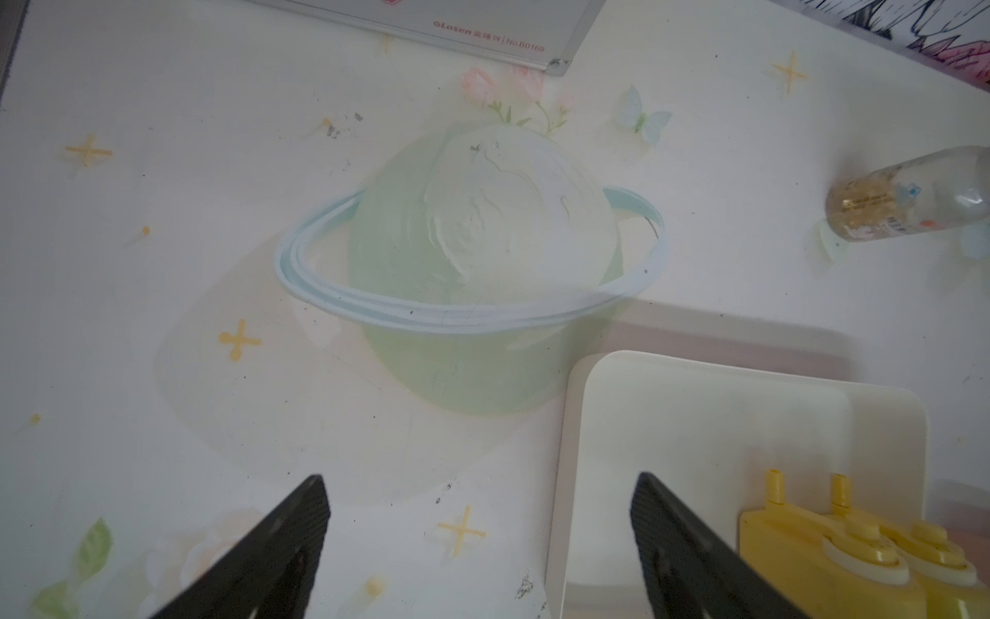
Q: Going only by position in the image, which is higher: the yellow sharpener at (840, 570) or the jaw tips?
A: the jaw tips
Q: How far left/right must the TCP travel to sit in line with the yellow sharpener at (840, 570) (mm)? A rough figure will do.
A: right by 206 mm
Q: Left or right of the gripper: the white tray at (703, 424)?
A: right
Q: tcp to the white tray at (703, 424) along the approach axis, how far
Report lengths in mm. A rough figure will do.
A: 134 mm
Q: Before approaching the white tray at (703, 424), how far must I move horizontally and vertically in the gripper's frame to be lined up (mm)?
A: right by 167 mm / down by 111 mm
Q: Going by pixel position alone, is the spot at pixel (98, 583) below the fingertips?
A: yes
